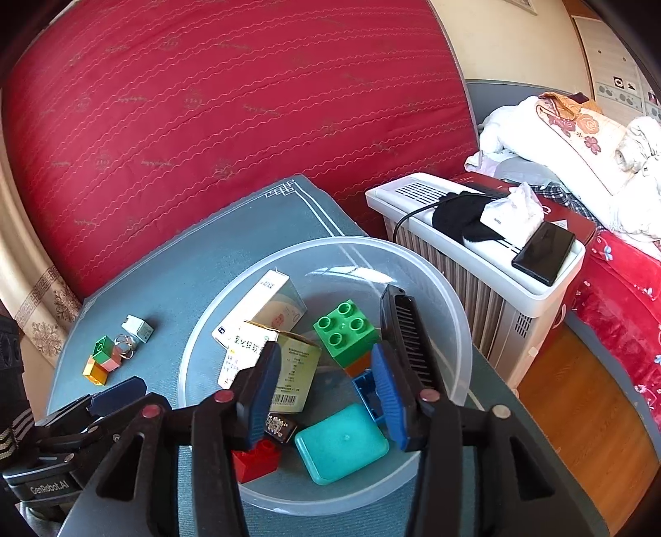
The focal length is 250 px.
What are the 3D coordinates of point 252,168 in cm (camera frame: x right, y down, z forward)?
(-19.5, -30.6, 61.1)

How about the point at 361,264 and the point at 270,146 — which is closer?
the point at 361,264

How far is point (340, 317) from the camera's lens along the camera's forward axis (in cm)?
16.3

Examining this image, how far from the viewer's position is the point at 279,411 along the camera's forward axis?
14.5 cm

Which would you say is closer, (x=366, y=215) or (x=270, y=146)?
(x=270, y=146)

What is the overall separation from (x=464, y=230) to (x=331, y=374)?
1.172 feet

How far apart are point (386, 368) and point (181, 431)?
7.9 centimetres

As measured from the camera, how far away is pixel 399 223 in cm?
50.3

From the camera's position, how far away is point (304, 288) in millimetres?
247

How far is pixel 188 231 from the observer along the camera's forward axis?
0.550 metres

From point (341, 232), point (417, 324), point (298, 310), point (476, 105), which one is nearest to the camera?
point (417, 324)

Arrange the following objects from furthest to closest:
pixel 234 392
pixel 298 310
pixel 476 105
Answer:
pixel 476 105, pixel 298 310, pixel 234 392

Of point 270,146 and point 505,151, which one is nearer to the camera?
point 270,146

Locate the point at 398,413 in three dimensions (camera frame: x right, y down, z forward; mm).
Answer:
(23, 42, 72)

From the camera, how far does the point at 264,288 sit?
197 mm

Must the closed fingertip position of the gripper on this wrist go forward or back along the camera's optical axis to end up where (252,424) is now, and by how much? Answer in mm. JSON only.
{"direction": "back", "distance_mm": 61}

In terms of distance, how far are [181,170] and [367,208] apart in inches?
22.05

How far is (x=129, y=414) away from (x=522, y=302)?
0.422 m

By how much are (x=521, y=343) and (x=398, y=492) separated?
39.7 centimetres

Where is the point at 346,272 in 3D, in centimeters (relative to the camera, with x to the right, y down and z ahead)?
(2.0, -1.0, 23.6)

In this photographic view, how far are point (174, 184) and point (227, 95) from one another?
276mm

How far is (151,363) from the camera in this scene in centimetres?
25.2

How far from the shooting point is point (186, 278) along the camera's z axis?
1.227ft

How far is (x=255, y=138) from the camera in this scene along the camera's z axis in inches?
22.66

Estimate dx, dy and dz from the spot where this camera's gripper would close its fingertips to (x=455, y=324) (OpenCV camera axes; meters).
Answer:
(0.079, -0.011, 0.012)

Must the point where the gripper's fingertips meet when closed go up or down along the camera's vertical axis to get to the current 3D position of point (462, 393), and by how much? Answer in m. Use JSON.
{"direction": "down", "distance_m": 0.022}

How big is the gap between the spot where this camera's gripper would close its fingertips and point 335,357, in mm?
21
